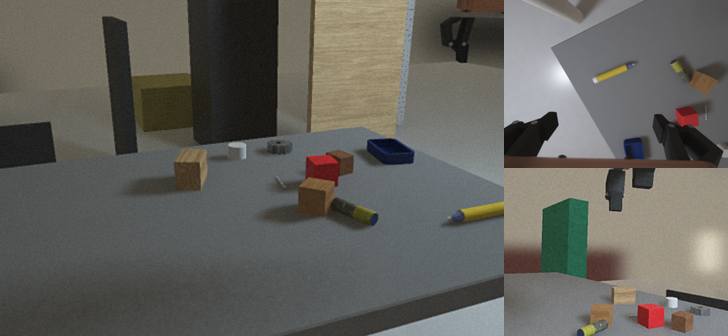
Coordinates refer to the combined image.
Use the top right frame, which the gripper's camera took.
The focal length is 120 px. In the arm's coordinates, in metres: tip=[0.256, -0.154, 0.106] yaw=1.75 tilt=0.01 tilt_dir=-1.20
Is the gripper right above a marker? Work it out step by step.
Marker: at (612, 73)
Spot straight below the gripper: (612, 74)
Offset right in the image ~ -0.001 m
Offset up in the image ~ 0.003 m
Image right, in the arm's axes = (cos(yaw), sin(yaw)) = (cos(1.75), sin(1.75)) = (-0.178, 0.984)
Image up, in the arm's axes = (-sin(yaw), cos(yaw)) = (-0.984, -0.178)
Move = offset right * image right + offset up * image up = -0.001 * (-0.178, 0.984) + 0.003 * (-0.984, -0.178) = (-0.003, -0.002) m
Target = tip + move = (0.256, -0.154) + (-0.003, -0.002) = (0.253, -0.156) m
Length of the move = sqrt((-0.003)**2 + (-0.002)**2) = 0.004 m
Lined up (within 0.02 m)? 0.004 < 0.02, so yes
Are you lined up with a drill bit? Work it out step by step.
Drill bit: at (705, 111)
Spot straight below the gripper: (612, 74)
Offset right in the image ~ 0.260 m
Offset up in the image ~ -0.103 m
Image right, in the arm's axes = (cos(yaw), sin(yaw)) = (cos(1.75), sin(1.75)) = (-0.178, 0.984)
Image up, in the arm's axes = (-sin(yaw), cos(yaw)) = (-0.984, -0.178)
Move = offset right * image right + offset up * image up = 0.260 * (-0.178, 0.984) + (-0.103) * (-0.984, -0.178) = (0.055, 0.274) m
Target = tip + move = (0.256, -0.154) + (0.055, 0.274) = (0.311, 0.120) m
Length of the move = sqrt(0.055**2 + 0.274**2) = 0.279 m
Lined up (within 0.02 m)? 0.279 >= 0.02, so no
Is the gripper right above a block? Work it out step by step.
Block: at (702, 82)
Spot straight below the gripper: (612, 74)
Offset right in the image ~ 0.204 m
Offset up in the image ~ -0.007 m
Image right, in the arm's axes = (cos(yaw), sin(yaw)) = (cos(1.75), sin(1.75)) = (-0.178, 0.984)
Image up, in the arm's axes = (-sin(yaw), cos(yaw)) = (-0.984, -0.178)
Move = offset right * image right + offset up * image up = 0.204 * (-0.178, 0.984) + (-0.007) * (-0.984, -0.178) = (-0.029, 0.202) m
Target = tip + move = (0.256, -0.154) + (-0.029, 0.202) = (0.227, 0.048) m
Length of the move = sqrt((-0.029)**2 + 0.202**2) = 0.204 m
Lined up (within 0.02 m)? 0.204 >= 0.02, so no
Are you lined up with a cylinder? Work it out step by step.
Cylinder: at (724, 149)
Spot straight below the gripper: (612, 74)
Offset right in the image ~ 0.333 m
Offset up in the image ~ -0.218 m
Image right, in the arm's axes = (cos(yaw), sin(yaw)) = (cos(1.75), sin(1.75)) = (-0.178, 0.984)
Image up, in the arm's axes = (-sin(yaw), cos(yaw)) = (-0.984, -0.178)
Move = offset right * image right + offset up * image up = 0.333 * (-0.178, 0.984) + (-0.218) * (-0.984, -0.178) = (0.155, 0.366) m
Target = tip + move = (0.256, -0.154) + (0.155, 0.366) = (0.411, 0.212) m
Length of the move = sqrt(0.155**2 + 0.366**2) = 0.397 m
Lined up (within 0.02 m)? 0.397 >= 0.02, so no
